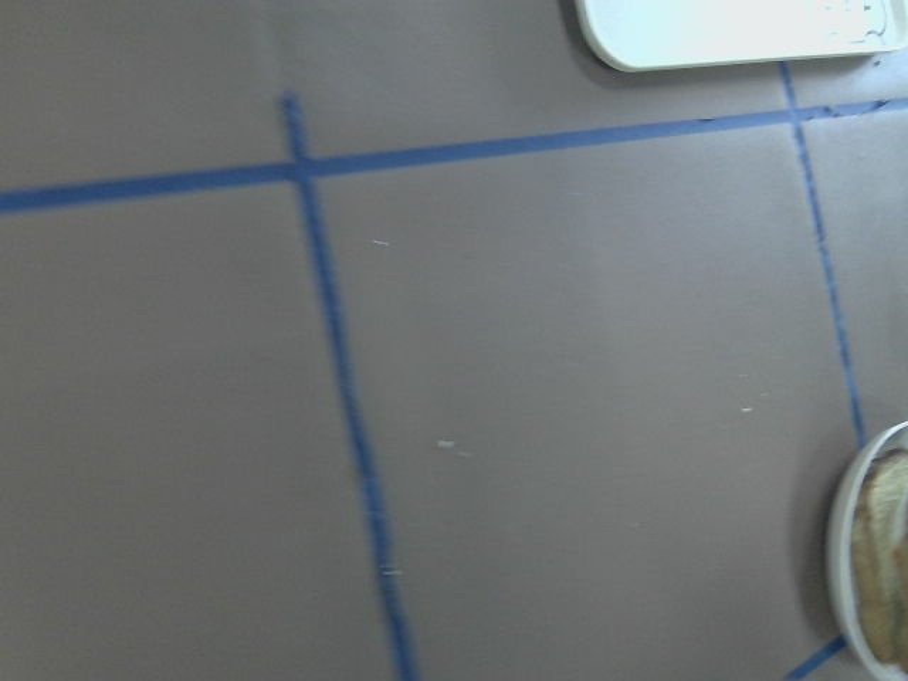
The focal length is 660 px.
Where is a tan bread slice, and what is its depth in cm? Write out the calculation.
Location: (884, 488)
Endpoints: (873, 652), (882, 458)
Size in the image = √((882 − 873)² + (652 − 458)²) = 194 px
Real size ≈ 14.4 cm
Depth = focal length × real size ÷ size in the image = 660 × 14.4 ÷ 194 = 49.0 cm
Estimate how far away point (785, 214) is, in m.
0.520
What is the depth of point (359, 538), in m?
0.354
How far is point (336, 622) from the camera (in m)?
0.344
